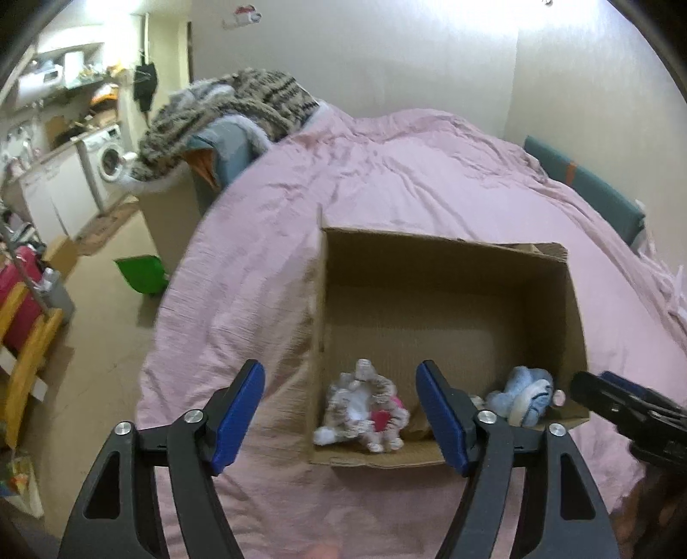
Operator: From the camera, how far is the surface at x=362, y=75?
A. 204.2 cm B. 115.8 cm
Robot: B
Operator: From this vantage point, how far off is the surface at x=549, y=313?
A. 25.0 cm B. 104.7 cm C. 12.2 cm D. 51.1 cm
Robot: A
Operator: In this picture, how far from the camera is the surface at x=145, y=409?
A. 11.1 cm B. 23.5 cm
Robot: B
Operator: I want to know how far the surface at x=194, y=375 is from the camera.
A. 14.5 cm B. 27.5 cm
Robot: B
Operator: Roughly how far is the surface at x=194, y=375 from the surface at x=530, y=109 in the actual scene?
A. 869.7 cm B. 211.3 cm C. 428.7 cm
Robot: B
